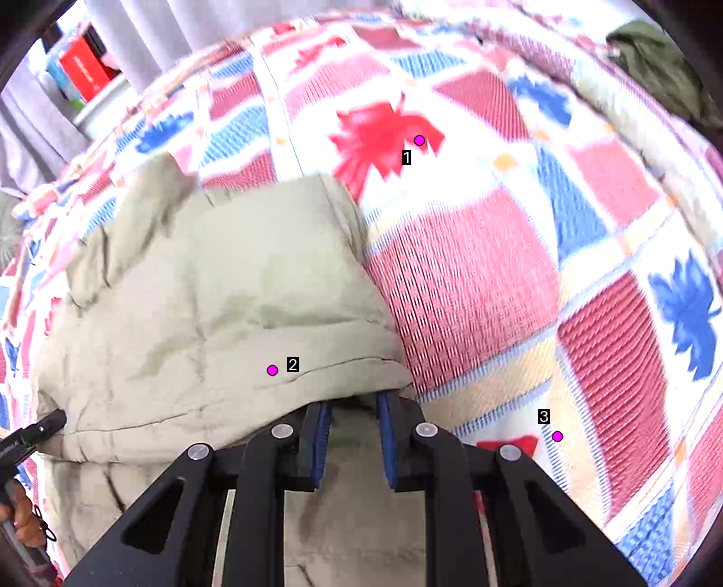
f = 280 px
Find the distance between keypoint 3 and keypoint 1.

Estimated: 241mm.

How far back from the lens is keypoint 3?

112mm from the camera.

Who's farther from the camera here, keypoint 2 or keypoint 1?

Keypoint 1, it's more distant.

